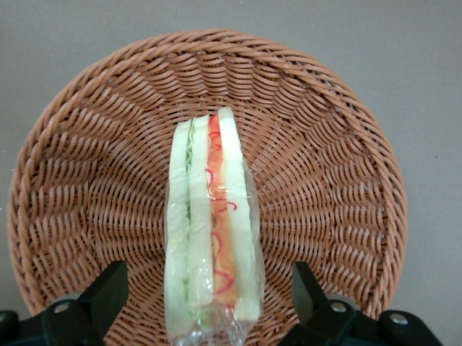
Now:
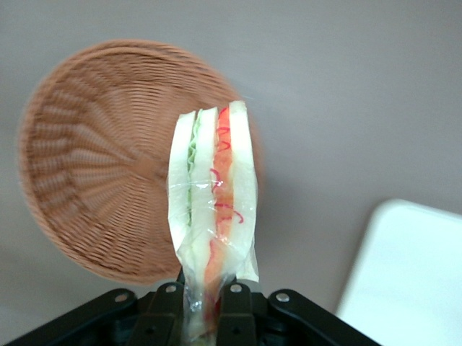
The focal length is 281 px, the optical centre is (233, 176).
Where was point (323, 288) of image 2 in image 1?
out of view
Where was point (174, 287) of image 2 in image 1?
on the gripper
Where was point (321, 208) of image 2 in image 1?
[431, 316]
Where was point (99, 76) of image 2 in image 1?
[175, 80]
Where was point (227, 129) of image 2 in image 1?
moved
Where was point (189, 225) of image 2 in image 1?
moved
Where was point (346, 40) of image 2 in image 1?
out of view
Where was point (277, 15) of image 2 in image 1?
[434, 50]
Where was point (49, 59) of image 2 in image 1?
[94, 37]
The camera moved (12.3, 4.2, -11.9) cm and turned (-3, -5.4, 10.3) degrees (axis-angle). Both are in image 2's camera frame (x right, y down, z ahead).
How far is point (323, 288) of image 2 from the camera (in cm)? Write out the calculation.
In image 1: out of view, so can't triangulate
Estimated depth ~ 40.2 cm
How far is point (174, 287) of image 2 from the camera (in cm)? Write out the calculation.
In image 1: it moves with the camera, so can't triangulate
Estimated depth ~ 11.7 cm
